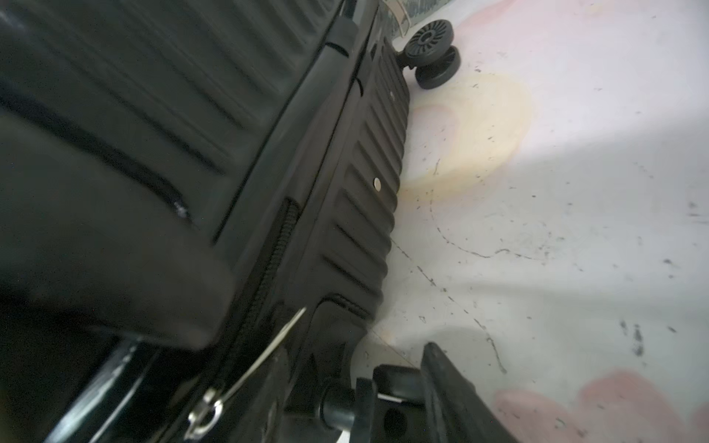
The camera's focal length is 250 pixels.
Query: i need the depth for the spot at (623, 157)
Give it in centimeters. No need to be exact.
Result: 15 centimeters from the camera.
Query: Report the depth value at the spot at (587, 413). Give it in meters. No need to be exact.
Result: 0.11 meters, roughly.
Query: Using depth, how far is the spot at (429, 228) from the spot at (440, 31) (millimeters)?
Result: Roughly 213 millimeters.
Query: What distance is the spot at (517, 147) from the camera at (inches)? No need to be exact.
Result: About 8 inches.
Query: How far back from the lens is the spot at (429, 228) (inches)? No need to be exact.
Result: It's about 8 inches away.
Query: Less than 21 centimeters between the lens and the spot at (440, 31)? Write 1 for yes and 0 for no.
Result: 0
